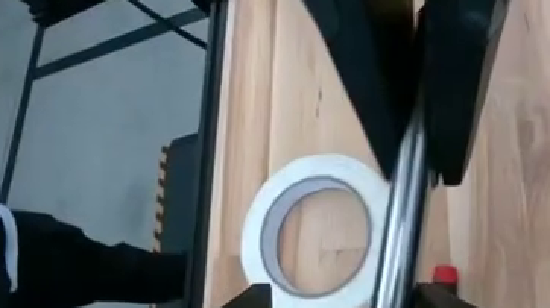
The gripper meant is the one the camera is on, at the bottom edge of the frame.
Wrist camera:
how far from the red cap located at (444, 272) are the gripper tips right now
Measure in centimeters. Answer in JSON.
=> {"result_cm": 18.5}
